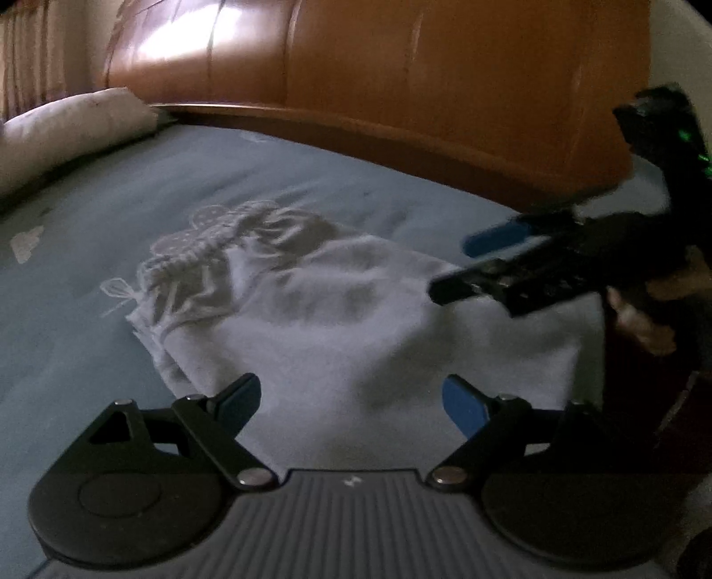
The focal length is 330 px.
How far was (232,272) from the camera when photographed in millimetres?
247

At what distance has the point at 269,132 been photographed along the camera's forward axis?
0.59 metres

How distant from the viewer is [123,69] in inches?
29.71

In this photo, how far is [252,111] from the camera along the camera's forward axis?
58.0 cm

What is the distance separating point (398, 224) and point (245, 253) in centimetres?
19.4

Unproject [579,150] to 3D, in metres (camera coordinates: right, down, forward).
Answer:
(0.310, -0.202, 0.338)

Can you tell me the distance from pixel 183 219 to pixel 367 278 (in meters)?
0.26

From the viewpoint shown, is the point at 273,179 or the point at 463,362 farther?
the point at 273,179

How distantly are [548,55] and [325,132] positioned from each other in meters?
0.40

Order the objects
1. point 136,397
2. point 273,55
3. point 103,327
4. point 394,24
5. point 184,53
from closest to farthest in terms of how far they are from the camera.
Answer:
point 136,397, point 103,327, point 394,24, point 273,55, point 184,53

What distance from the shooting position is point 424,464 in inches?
6.11

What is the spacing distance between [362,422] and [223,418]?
0.09 metres

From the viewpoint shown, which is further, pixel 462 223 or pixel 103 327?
pixel 462 223

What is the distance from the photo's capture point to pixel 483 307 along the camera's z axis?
0.23m

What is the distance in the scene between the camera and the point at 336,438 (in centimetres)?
15.9

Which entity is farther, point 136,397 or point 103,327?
point 103,327

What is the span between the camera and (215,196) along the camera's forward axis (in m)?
0.40

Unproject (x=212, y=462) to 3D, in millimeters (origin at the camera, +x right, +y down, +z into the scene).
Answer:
(-32, 37, 63)

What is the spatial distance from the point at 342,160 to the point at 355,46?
0.21 m

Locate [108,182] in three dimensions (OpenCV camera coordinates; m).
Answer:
(-0.435, -0.207, 0.439)

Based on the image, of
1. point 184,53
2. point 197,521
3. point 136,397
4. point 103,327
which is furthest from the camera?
point 184,53

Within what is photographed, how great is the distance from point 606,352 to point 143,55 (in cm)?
132.8

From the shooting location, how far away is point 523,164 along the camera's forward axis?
0.39 metres
